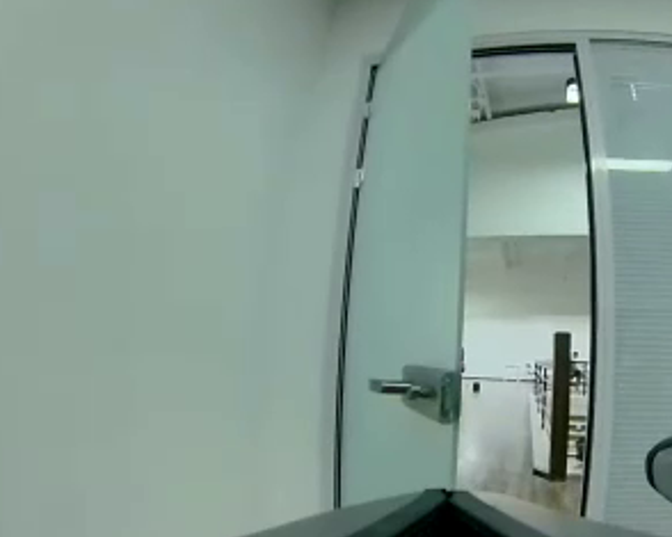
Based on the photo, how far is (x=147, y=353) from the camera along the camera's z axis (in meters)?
0.875

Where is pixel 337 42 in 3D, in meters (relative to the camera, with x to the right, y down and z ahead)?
(-0.044, -1.057, 1.562)

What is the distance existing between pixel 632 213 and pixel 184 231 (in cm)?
131.2

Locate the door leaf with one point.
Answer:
(408, 259)

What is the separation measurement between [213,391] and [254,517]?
508 mm

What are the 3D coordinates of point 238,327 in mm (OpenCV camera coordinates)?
(-320, 186, 1149)

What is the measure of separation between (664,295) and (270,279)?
1.302 meters

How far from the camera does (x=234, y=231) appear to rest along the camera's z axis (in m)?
1.158

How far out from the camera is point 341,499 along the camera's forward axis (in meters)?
1.080

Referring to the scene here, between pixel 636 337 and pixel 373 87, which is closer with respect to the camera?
pixel 636 337

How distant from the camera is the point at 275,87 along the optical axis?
130.1 centimetres

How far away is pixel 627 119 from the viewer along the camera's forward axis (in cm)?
87.3

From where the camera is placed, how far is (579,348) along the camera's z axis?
0.842m

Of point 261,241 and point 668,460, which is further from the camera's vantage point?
point 261,241

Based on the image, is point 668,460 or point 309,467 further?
point 309,467

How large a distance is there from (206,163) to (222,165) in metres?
0.062

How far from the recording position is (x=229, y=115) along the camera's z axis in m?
1.128

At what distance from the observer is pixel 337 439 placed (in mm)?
1140
